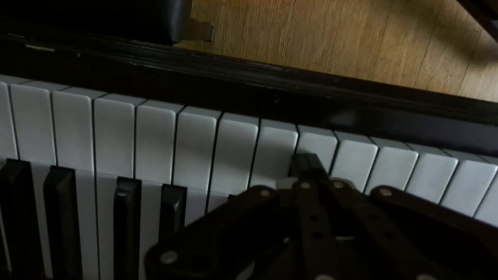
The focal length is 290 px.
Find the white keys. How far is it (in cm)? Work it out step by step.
Position in the image: (194, 150)
Edges: (174, 163), (210, 169)
Size in pixels = √((210 − 174)² + (169 − 163)²) = 36 px
True size ≈ 2.2 cm
Distance = focal length × true size / size in pixels = 290 × 2.2 / 36 = 17.7 cm
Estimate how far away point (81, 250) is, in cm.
19.7
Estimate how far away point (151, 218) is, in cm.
18.4
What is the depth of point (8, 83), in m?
0.160
